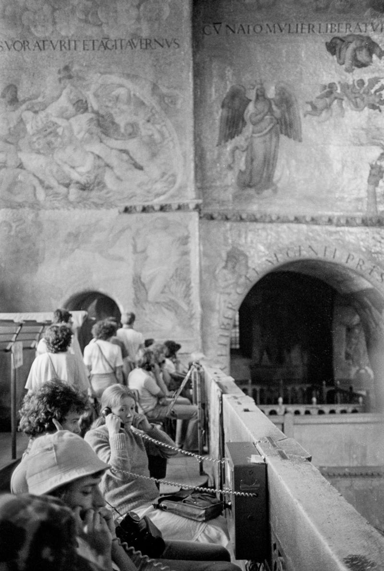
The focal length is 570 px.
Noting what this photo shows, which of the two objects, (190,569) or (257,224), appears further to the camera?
(257,224)

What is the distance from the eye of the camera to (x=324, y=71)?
46.1 ft

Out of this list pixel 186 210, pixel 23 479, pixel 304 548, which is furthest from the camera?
pixel 186 210

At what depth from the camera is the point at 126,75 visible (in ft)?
43.4

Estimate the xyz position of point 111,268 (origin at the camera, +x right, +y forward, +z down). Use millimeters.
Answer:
(-1885, 13289, -394)

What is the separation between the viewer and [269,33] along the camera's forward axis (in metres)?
14.0

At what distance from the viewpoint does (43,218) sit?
13336 millimetres

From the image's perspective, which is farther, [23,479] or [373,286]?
[373,286]

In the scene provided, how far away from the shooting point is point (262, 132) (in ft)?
46.0

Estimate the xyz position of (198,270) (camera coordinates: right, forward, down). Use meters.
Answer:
(0.15, 13.30, -0.35)

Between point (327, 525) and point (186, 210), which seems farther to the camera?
point (186, 210)

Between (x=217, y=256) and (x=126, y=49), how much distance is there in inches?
208

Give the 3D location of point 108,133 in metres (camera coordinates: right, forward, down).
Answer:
(-1.96, 13.27, -3.55)

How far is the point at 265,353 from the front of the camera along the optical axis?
19.1 meters

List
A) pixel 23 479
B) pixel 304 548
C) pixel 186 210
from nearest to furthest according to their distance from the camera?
pixel 23 479, pixel 304 548, pixel 186 210

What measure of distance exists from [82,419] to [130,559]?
8.85 ft

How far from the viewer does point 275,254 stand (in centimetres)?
1395

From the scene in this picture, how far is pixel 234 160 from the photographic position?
46.1 feet

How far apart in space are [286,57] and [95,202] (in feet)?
19.4

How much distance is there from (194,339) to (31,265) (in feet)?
13.7

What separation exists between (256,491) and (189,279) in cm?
987

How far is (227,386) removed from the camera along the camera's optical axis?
23.1 ft

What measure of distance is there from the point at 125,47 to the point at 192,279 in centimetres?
564
